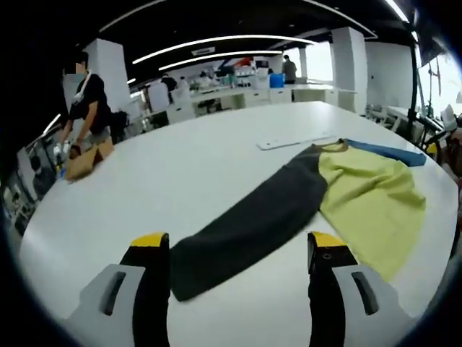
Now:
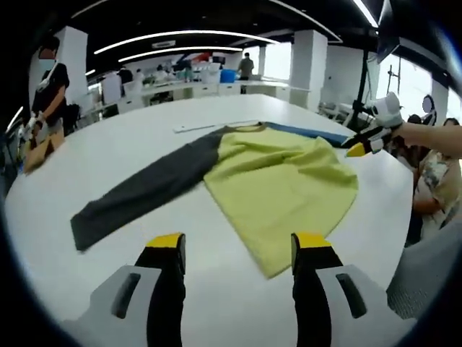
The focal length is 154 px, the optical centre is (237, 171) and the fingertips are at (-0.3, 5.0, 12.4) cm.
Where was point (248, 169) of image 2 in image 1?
[353, 196]
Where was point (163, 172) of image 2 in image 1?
[275, 202]
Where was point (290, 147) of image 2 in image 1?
[377, 170]
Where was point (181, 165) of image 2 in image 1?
[292, 193]
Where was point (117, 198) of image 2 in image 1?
[224, 237]
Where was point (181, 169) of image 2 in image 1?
[295, 199]
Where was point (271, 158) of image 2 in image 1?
[368, 184]
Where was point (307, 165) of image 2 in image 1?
[393, 189]
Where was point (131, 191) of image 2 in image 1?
[241, 228]
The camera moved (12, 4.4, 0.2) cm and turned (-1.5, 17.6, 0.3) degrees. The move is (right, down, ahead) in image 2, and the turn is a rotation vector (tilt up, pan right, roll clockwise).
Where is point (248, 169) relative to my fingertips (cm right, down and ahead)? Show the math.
Match in image 1: (353, 196)
Lens distortion: too large to triangulate
Depth ~ 27.7 cm
Right of the camera = (x - centre x) * depth / focal length = (248 - 237) * 27.7 / 154 = 2.0 cm
Down from the camera = (y - centre y) * depth / focal length = (169 - 171) * 27.7 / 154 = -0.4 cm
From the fingertips = (right, down, depth) - fingertips = (2.0, -0.4, 27.7) - (-0.3, 5.0, 12.4) = (2.3, -5.4, 15.3) cm
Between the fingers? no
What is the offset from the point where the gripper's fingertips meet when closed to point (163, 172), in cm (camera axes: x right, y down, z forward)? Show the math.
Match in image 1: (275, 202)
Lens distortion: too large to triangulate
Depth ~ 25.6 cm
Right of the camera ~ -13.4 cm
Down from the camera ~ 0.3 cm
From the fingertips = (right, down, depth) - fingertips = (-13.4, 0.3, 25.6) - (-0.3, 5.0, 12.4) = (-13.1, -4.7, 13.2) cm
Between the fingers? no
